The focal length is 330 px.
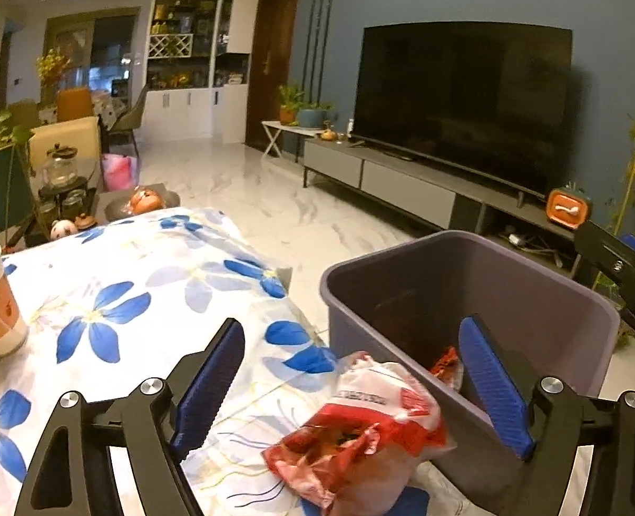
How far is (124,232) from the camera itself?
353mm

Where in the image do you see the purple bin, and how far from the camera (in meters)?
(467, 292), 0.367 meters

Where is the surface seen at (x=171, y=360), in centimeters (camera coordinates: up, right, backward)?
(-6.9, -10.0, -19.5)

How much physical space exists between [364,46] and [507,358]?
2.328m

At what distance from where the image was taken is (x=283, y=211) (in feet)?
6.594

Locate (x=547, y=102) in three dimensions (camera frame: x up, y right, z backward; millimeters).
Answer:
(687, 1007, -1034)

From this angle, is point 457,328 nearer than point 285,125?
Yes

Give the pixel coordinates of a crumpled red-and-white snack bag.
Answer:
(364, 439)

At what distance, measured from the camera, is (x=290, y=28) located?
2.905 meters

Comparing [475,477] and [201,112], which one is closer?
[475,477]

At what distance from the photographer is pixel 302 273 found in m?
1.383

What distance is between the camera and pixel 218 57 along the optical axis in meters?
3.918

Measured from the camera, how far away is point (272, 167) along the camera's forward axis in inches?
115.95

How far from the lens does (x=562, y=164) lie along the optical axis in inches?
46.46

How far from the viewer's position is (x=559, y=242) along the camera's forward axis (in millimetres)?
1157

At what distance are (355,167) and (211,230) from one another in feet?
5.368

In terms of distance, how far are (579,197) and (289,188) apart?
1.957 metres

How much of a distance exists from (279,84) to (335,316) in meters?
3.713

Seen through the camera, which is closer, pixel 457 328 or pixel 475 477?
pixel 475 477

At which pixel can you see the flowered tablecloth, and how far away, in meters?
[109, 302], 0.232 meters
